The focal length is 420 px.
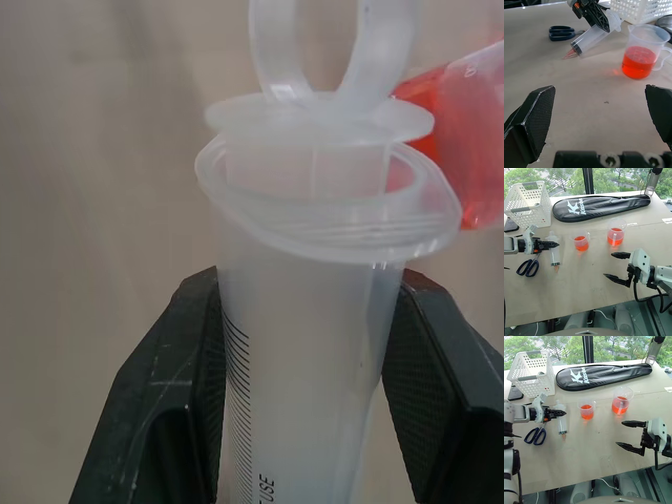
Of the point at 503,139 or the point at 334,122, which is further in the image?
the point at 503,139

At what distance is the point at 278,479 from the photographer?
0.097 meters

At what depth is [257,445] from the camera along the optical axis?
9.4 centimetres

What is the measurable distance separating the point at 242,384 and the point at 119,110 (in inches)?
3.14

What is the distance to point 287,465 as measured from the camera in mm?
94

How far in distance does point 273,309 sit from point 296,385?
1.9 centimetres

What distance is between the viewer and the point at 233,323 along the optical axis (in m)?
0.082

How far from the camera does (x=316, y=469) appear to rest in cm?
9.4

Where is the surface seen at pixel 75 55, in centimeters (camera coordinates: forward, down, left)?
(11.0, -5.1, 4.5)

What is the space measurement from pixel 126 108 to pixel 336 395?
9.1 centimetres

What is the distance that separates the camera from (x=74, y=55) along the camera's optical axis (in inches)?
4.31

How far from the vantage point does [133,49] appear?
0.117 metres

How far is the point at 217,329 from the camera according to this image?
81mm

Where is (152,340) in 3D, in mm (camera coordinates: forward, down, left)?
(69, 14, 16)

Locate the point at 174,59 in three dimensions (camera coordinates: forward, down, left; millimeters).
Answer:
(121, -55, 22)

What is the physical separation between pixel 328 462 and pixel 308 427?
0.046 feet

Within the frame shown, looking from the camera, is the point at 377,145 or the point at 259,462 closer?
the point at 377,145

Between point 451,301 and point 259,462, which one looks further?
point 259,462

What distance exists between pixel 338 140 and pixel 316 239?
0.017 meters

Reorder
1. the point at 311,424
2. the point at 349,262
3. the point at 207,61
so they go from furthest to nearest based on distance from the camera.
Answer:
1. the point at 207,61
2. the point at 311,424
3. the point at 349,262

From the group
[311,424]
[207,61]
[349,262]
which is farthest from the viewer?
[207,61]

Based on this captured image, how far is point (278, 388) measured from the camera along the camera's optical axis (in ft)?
0.273
